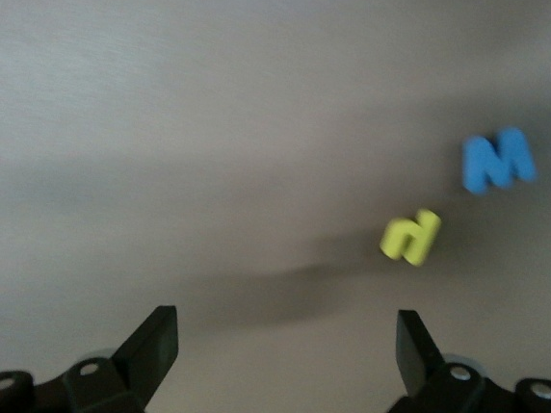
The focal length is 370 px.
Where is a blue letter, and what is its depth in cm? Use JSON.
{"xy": [508, 163], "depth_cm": 21.2}
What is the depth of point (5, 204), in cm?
21.3
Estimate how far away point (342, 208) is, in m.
0.22
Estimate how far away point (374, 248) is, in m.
0.23
